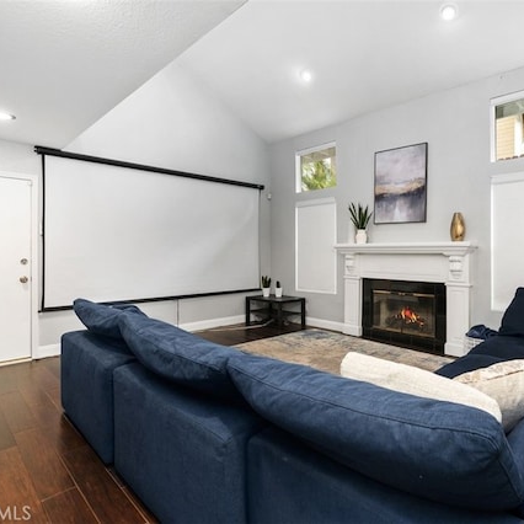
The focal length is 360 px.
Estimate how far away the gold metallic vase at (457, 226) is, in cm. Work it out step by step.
Edge pixels: (457, 211), (457, 241)
True span: about 34.2 cm
Span in pixels = 241 - 211 = 30 px
Depth = focal length * true span / span in pixels = 360 * 34.2 / 30 = 410.4 cm
